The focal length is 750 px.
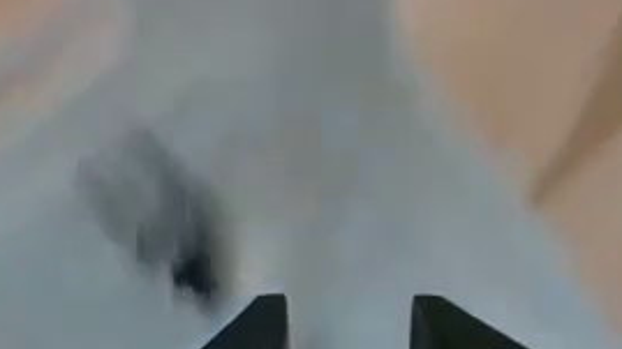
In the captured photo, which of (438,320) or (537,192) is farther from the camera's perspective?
(537,192)

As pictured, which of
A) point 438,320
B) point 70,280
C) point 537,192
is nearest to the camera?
point 438,320

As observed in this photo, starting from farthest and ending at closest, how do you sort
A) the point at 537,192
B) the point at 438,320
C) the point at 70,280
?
1. the point at 537,192
2. the point at 70,280
3. the point at 438,320

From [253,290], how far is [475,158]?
7.5 cm

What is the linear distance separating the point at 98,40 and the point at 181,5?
0.082 feet

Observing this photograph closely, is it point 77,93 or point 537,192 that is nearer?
point 77,93

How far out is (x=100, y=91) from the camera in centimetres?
20.4

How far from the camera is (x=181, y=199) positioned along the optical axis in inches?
8.12

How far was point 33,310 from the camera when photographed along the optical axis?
0.649 feet

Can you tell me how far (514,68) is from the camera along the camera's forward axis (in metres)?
0.226

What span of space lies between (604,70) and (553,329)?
0.262 feet

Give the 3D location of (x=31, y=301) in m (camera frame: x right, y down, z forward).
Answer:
(-0.075, 0.034, 0.198)

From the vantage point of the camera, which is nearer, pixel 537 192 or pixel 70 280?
pixel 70 280

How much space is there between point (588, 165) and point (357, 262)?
77 millimetres

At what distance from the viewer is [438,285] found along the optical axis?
218 millimetres

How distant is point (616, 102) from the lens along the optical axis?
0.757 ft

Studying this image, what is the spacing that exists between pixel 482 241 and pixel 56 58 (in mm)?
131

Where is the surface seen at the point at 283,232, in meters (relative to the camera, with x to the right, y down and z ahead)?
(-0.008, 0.016, 0.211)

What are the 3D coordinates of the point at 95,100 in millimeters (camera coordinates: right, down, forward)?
(-59, -20, 204)

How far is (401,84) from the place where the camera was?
0.219m

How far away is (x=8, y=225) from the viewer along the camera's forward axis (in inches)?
7.79

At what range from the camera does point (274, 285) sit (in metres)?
0.210

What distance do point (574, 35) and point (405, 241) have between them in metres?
0.081
